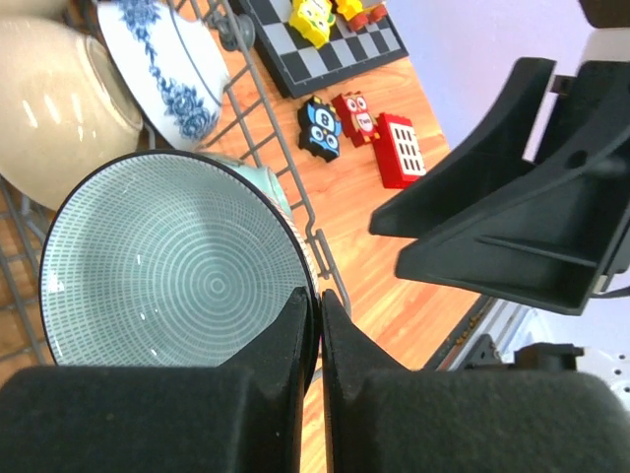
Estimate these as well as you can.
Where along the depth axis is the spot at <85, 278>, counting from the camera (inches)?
Roughly 6.8in.
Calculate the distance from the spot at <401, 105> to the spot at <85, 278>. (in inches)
They're about 23.1in apart.
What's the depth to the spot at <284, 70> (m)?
Its depth is about 0.475m.
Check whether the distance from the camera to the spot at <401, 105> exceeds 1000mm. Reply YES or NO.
NO.
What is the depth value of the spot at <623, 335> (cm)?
Its depth is about 72.4cm.
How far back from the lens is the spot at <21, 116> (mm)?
212mm from the camera.
